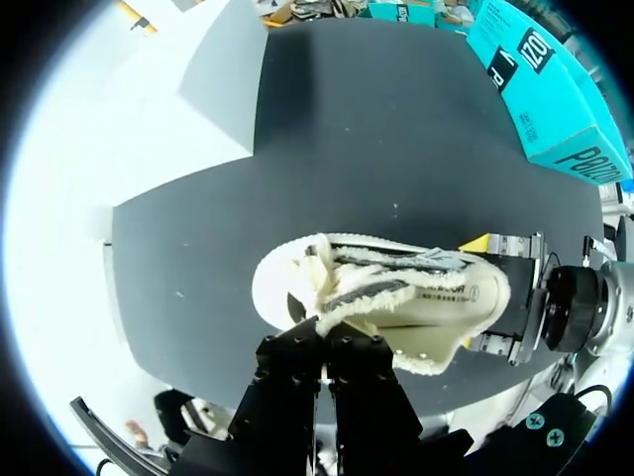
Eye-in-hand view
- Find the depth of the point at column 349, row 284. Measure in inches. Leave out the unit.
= 5.2
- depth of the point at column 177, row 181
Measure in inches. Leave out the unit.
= 9.8
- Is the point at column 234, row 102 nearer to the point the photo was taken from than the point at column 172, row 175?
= Yes
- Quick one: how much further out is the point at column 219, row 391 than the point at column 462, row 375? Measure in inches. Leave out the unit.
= 2.0
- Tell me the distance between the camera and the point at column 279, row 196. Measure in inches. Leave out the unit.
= 9.0
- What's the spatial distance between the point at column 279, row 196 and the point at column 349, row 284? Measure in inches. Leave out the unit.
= 5.6
